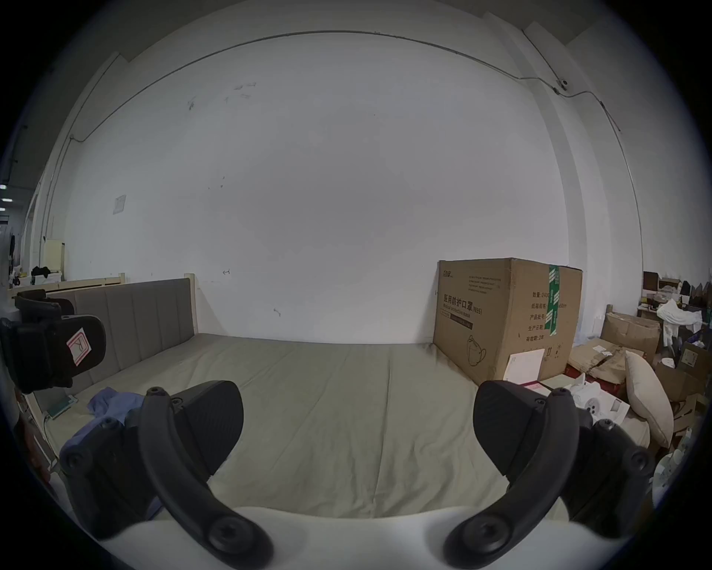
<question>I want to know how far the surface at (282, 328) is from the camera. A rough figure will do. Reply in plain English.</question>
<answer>1.15 m or so.</answer>
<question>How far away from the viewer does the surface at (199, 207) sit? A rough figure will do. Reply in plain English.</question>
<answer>1.05 m or so.</answer>
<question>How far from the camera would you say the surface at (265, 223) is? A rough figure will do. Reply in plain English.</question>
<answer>I'd say 1.09 m.</answer>
